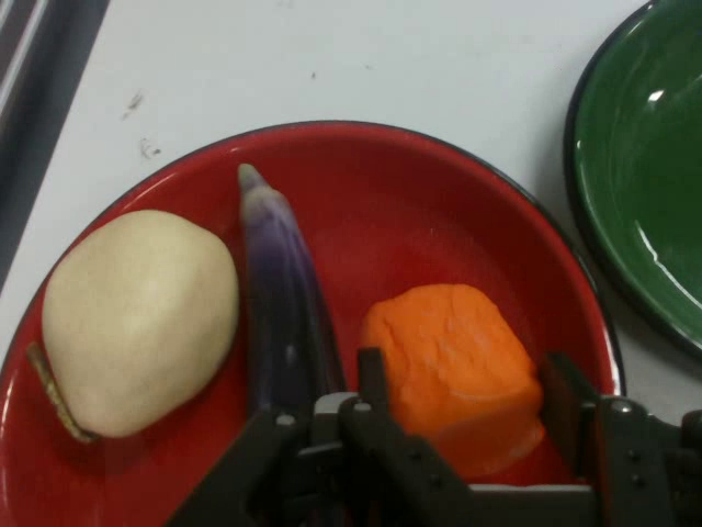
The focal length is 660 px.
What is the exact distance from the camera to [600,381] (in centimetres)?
22.5

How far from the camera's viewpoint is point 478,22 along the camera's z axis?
0.352 metres

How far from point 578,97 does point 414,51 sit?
0.103 m

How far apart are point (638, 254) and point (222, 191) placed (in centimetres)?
18.1

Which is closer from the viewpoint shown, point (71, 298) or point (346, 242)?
point (71, 298)

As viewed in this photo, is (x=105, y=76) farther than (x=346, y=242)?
Yes

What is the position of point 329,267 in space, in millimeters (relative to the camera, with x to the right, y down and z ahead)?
(-10, 2, 302)

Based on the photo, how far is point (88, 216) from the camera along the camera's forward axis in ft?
1.133

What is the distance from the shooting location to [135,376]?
0.244 m

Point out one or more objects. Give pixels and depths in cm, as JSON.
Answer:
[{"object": "pale yellow potato", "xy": [137, 318], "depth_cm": 24.3}, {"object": "small purple eggplant", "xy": [280, 298], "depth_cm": 26.2}, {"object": "orange fruit", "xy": [455, 374], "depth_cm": 17.8}, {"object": "red plate", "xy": [439, 210], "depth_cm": 29.2}]

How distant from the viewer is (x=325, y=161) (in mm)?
304

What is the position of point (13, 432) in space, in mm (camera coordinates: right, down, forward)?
(-132, 66, 261)

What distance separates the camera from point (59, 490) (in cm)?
26.5

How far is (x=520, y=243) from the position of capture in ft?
0.867

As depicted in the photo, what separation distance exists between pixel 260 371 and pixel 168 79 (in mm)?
203

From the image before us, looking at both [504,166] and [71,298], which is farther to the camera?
[504,166]

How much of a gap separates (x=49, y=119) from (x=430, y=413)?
12.27 inches

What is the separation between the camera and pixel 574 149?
27.1 cm
